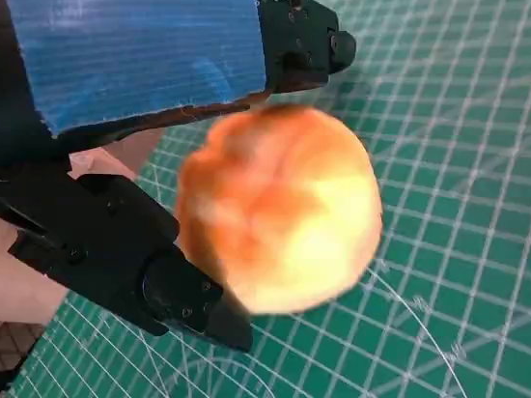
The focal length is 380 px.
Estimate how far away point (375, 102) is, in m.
0.164
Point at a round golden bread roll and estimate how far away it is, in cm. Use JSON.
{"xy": [280, 209], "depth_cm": 11.2}
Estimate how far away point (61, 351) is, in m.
0.188
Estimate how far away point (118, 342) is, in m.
0.171
